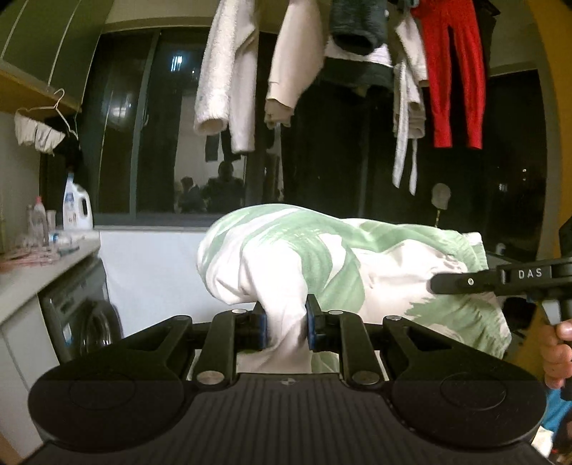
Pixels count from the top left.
(1) which is nearer, point (388, 324) or point (91, 65)
Tell me briefly.
Solution: The nearer one is point (388, 324).
(2) Need depth of point (155, 125) from the camera. A rough figure will do. Tell me briefly.
Solution: I'd say 130 centimetres.
(3) Depth to point (251, 297), please. A rough figure will do. Tell me briefly.
Solution: Roughly 13 centimetres.
